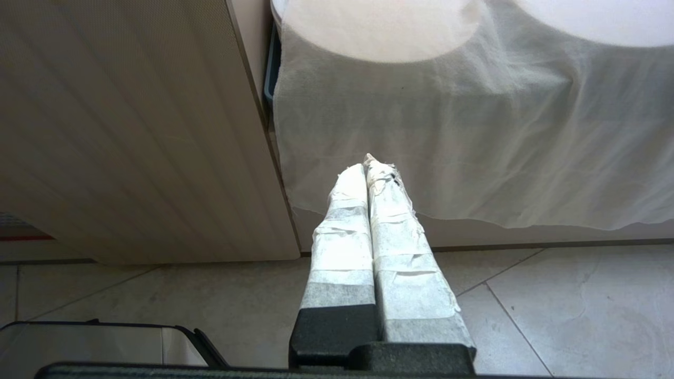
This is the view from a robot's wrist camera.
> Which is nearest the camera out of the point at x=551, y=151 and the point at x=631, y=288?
The point at x=551, y=151.
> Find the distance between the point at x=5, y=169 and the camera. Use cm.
41.1 cm.
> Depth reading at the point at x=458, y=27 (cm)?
37.6 cm.
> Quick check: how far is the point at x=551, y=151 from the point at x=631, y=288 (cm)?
52.0 cm.
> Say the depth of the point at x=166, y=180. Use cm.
44.4 cm.
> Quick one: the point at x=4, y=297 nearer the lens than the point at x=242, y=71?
No.
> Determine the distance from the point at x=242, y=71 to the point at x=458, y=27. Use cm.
24.4 cm.
